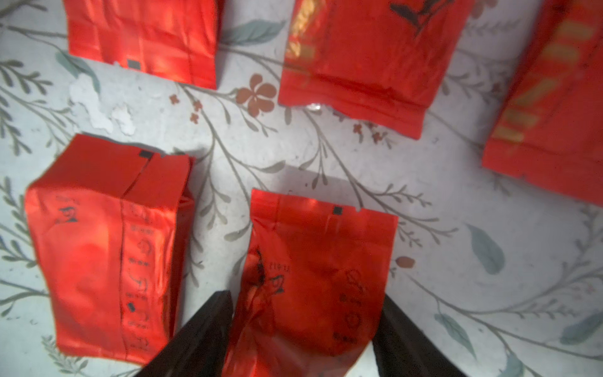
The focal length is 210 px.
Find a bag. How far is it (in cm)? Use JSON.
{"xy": [110, 204], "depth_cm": 7.8}
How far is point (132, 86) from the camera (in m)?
0.087
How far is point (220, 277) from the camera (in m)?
0.099
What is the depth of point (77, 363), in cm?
10.9
